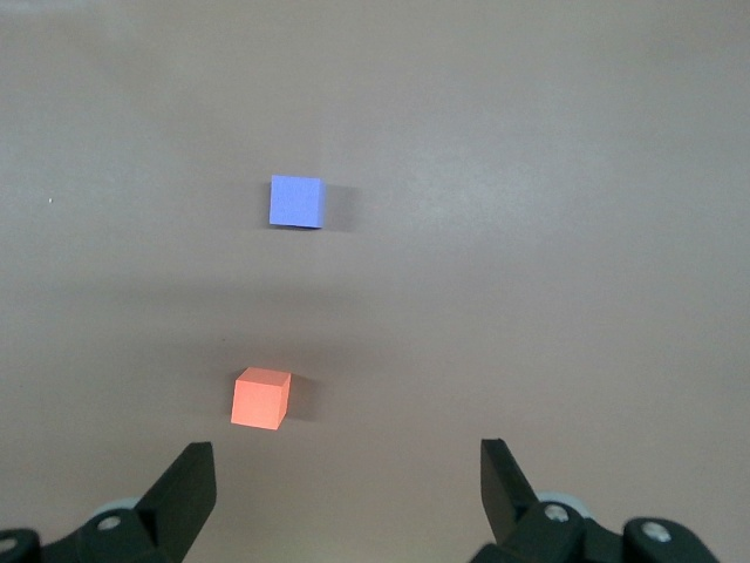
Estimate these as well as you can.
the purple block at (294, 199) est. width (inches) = 2.7
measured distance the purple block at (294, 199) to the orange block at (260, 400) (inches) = 10.4
